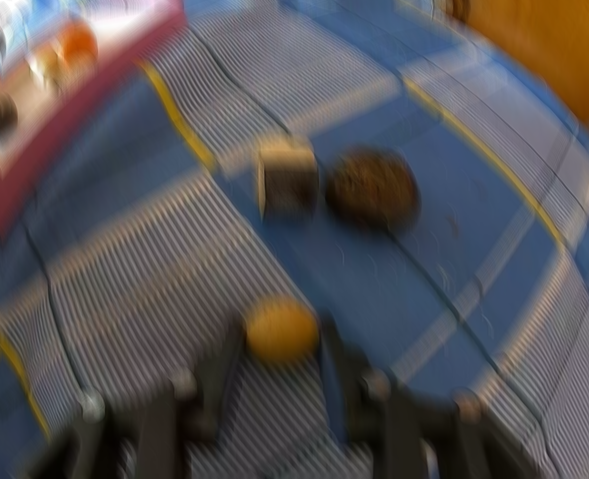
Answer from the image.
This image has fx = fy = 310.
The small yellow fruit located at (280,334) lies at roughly 0.10 metres from the camera.
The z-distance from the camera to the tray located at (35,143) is 0.13 metres.
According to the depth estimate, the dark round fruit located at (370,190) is 0.13 metres from the camera.
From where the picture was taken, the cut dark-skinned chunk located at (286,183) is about 0.12 metres away.
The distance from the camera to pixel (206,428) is 0.06 metres.
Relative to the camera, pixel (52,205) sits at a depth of 0.13 metres.
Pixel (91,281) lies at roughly 0.12 metres from the camera.
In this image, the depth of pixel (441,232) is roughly 0.15 metres.
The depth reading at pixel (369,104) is 0.19 metres.
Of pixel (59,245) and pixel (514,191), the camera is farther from pixel (514,191).
